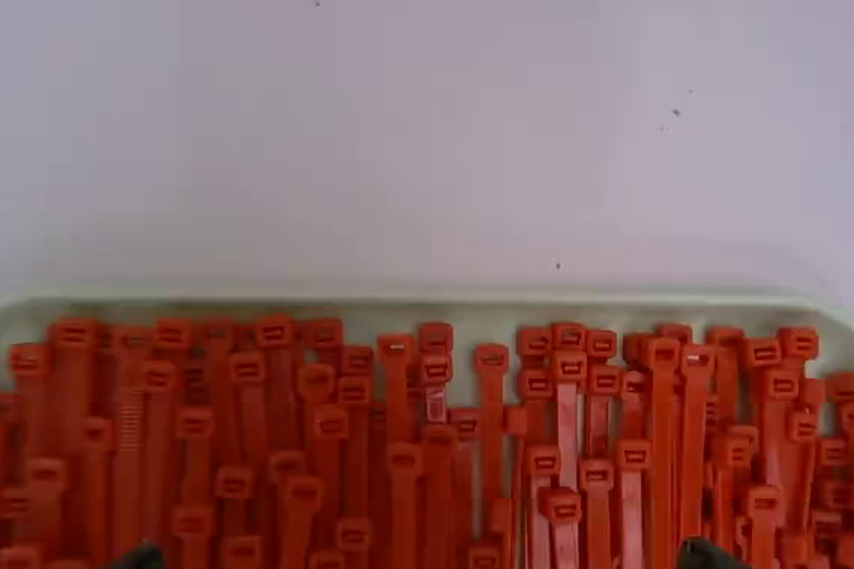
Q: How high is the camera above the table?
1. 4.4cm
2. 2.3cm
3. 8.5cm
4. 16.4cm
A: 4. 16.4cm
